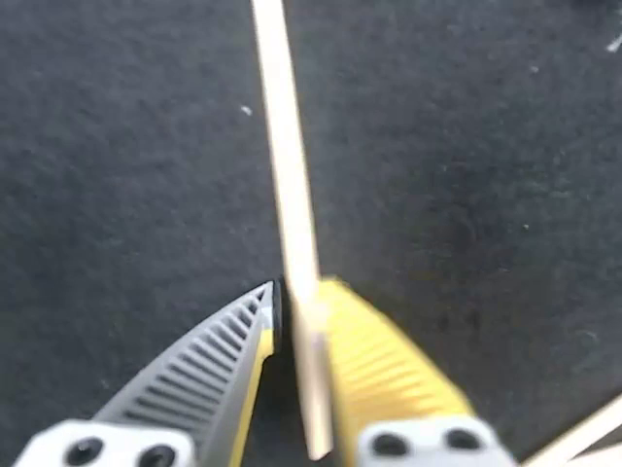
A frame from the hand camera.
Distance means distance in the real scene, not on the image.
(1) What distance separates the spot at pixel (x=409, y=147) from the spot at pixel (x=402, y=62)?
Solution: 21 mm.
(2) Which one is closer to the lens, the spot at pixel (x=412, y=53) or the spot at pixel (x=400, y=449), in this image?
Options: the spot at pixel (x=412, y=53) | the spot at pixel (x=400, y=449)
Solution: the spot at pixel (x=400, y=449)
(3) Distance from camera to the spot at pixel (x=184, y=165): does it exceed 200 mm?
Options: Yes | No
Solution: No
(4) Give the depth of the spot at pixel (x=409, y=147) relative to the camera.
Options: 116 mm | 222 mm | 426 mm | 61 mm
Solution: 116 mm
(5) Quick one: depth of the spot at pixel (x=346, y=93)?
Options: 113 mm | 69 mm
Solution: 113 mm
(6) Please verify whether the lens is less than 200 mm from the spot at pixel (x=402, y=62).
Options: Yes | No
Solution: Yes
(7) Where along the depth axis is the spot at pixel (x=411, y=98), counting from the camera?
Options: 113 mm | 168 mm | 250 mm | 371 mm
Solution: 113 mm
